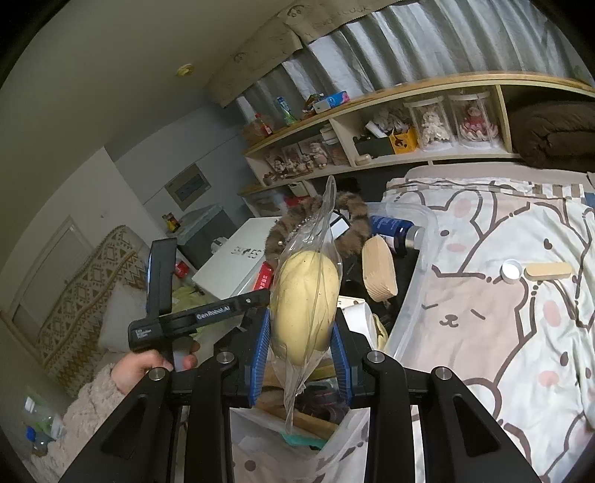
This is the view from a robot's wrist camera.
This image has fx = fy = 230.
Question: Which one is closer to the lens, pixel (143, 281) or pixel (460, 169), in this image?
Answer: pixel (460, 169)

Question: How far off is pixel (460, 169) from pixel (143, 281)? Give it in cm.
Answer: 157.4 cm

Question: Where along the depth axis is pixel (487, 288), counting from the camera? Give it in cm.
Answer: 32.9 cm

